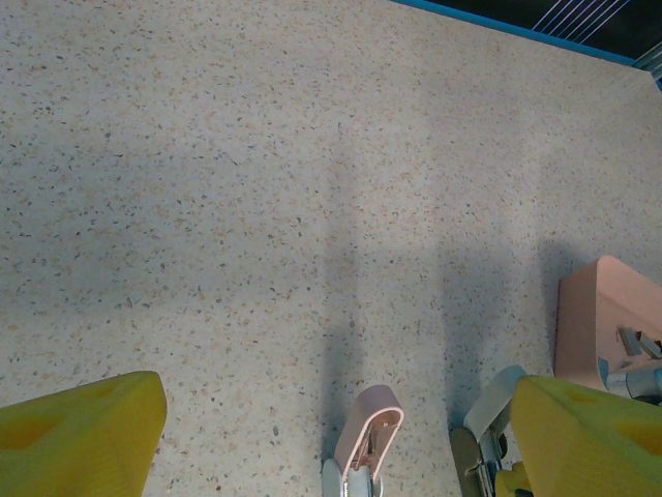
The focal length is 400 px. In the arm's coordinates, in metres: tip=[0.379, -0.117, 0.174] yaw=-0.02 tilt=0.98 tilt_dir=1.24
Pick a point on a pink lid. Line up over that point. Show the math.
Pink lid: pixel (367, 429)
Where the gripper would land: (219, 419)
Offset right in the picture ≈ 0.068 m
Offset up in the picture ≈ -0.005 m
Picture right, in the arm's axes = (cos(yaw), sin(yaw)) = (cos(-0.02), sin(-0.02)) = (1.000, -0.020)
Picture up, in the arm's axes = (-sin(yaw), cos(yaw)) = (0.020, 1.000)
Move = offset right × picture right + offset up × picture up = 0.068 × (1.000, -0.020) + (-0.005) × (0.020, 1.000) = (0.068, -0.006) m
Goal = tip + move = (0.379, -0.117) + (0.068, -0.006) = (0.447, -0.123) m
Distance to move = √(0.068² + (-0.006)²) = 0.068 m
Lined up before moving (within 0.02 m)? 0.068 ≥ 0.02, so no
